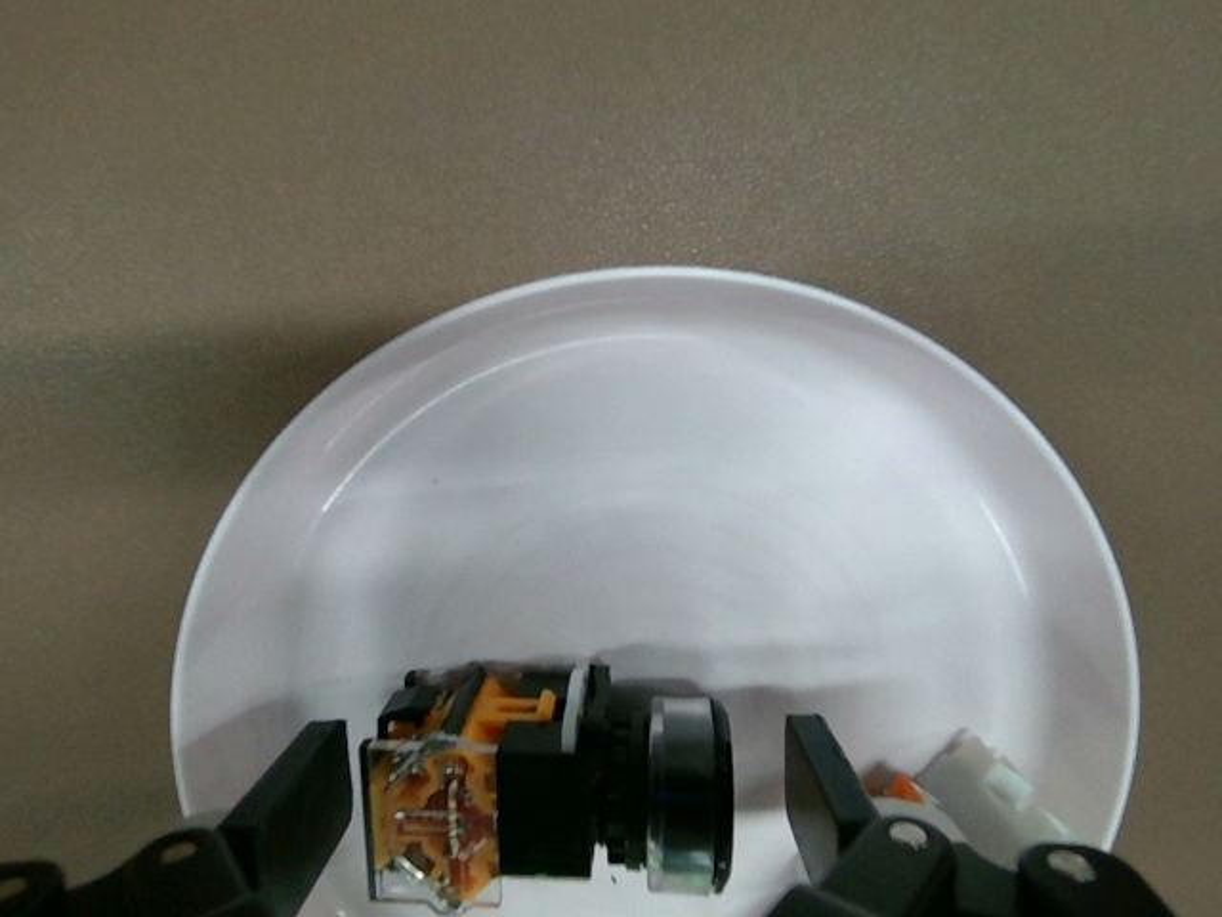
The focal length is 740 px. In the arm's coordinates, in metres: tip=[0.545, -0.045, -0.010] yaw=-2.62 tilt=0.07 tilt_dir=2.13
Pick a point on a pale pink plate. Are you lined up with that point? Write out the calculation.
Pale pink plate: at (671, 478)
Where the gripper would land: (566, 730)
Error right in the image ≈ 0.022 m
Error up in the image ≈ 0.059 m
Image right, in the arm's axes = (cos(yaw), sin(yaw)) = (cos(-2.62), sin(-2.62)) = (-0.867, -0.498)
Image up, in the arm's axes = (-sin(yaw), cos(yaw)) = (0.498, -0.867)
Move = error right × image right + error up × image up = 0.022 × (-0.867, -0.498) + 0.059 × (0.498, -0.867) = (0.010, -0.062) m
Target = tip + move = (0.545, -0.045) + (0.010, -0.062) = (0.555, -0.107) m
Length of the move = √(0.010² + (-0.062)²) = 0.063 m
Lined up (within 0.02 m)? 0.063 ≥ 0.02, so no
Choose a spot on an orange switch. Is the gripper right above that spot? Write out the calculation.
Orange switch: at (514, 786)
Where the gripper would land: (566, 730)
Error right in the image ≈ -0.008 m
Error up in the image ≈ 0.009 m, after correcting for the viewing angle (in raw pixels, the point is below the landing spot)
Image right, in the arm's axes = (cos(yaw), sin(yaw)) = (cos(-2.62), sin(-2.62)) = (-0.867, -0.498)
Image up, in the arm's axes = (-sin(yaw), cos(yaw)) = (0.498, -0.867)
Move = error right × image right + error up × image up = -0.008 × (-0.867, -0.498) + 0.009 × (0.498, -0.867) = (0.011, -0.004) m
Target = tip + move = (0.545, -0.045) + (0.011, -0.004) = (0.556, -0.049) m
Length of the move = √(0.011² + (-0.004)²) = 0.012 m
Lined up (within 0.02 m)? 0.012 < 0.02, so yes
